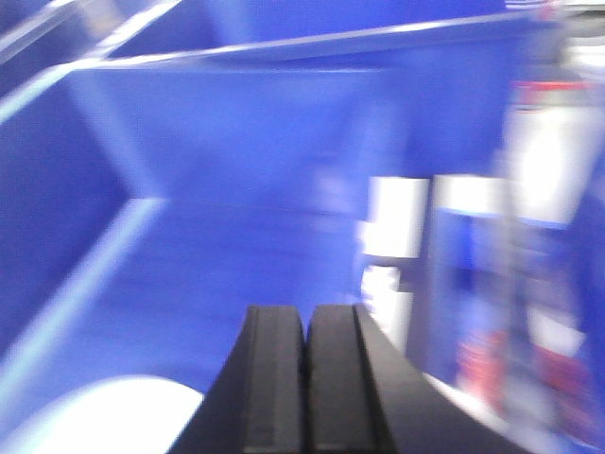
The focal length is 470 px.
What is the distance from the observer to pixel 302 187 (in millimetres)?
514

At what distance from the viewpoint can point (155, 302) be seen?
458 millimetres

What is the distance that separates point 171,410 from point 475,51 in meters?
0.396

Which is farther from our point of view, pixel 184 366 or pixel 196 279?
pixel 196 279

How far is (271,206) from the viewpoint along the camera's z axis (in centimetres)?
54.2

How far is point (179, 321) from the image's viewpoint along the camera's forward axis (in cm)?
43.8

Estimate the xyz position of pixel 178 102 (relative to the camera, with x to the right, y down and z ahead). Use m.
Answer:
(-0.126, -0.111, 0.481)

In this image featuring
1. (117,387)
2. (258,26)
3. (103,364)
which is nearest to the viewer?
(117,387)

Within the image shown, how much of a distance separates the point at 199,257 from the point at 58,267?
0.149m

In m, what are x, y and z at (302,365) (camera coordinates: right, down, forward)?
(0.000, 0.030, 0.091)

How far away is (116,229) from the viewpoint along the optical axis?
0.542 metres

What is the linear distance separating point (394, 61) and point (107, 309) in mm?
362

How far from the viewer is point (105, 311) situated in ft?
1.487

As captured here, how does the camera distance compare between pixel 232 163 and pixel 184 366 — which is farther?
pixel 232 163

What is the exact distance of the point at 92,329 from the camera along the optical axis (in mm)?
438

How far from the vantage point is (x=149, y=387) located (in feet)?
1.199

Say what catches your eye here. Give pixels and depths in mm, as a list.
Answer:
- pale rounded plate (105,416): 351 mm

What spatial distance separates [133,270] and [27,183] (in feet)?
0.466
